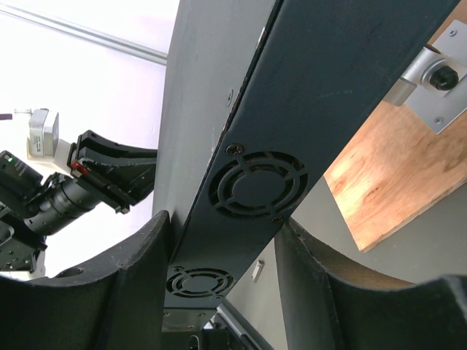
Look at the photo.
(1) I want a half-size crop that includes the part of the wooden board near (396, 168). Which half do I discard, left or right?
Solution: left
(2) Going to the small metal bracket near (438, 107) and then back again, does the gripper move leftward first, in the camera's view?
Solution: no
